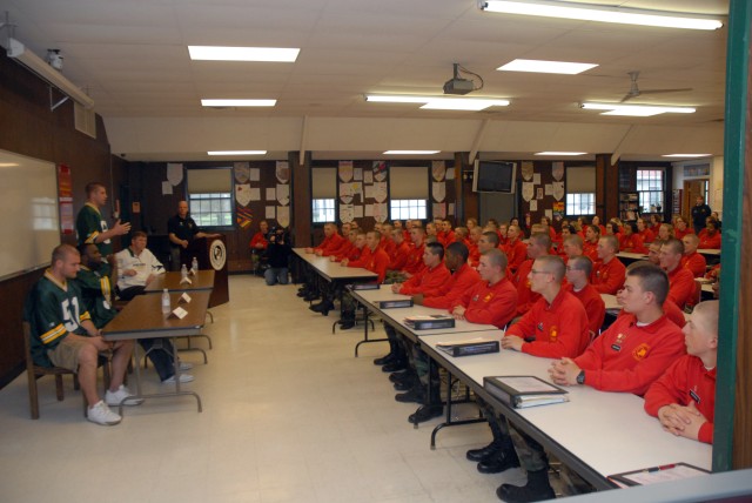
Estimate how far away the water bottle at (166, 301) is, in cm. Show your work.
Endpoints: (165, 288), (166, 314)
Physical span ≈ 21.2 cm
Span in the image = sqrt((166 - 165)^2 + (314 - 288)^2) = 26 px
Focal length ≈ 560 px
Depth = focal length * physical span / span in the image = 560 * 21.2 / 26 = 456.6 cm
